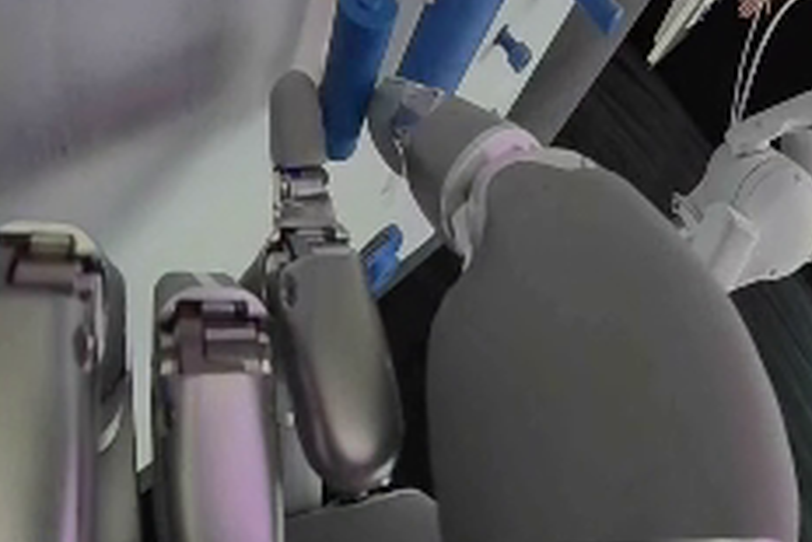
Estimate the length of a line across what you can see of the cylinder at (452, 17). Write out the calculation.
True span ≈ 2.1 cm
Endpoints: (427, 4), (483, 34)
Span in pixels = √((483 − 427)² + (34 − 4)²) = 64 px
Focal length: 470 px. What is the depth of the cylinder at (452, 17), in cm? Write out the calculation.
Depth = focal length × true span ÷ span in pixels = 470 × 2.1 ÷ 64 = 15.4 cm
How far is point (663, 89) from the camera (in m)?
2.191
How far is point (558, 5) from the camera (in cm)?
30.2
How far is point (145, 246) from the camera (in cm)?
15.3
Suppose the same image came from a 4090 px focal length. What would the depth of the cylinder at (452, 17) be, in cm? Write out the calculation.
Depth = focal length × true span ÷ span in pixels = 4090 × 2.1 ÷ 64 = 134.2 cm
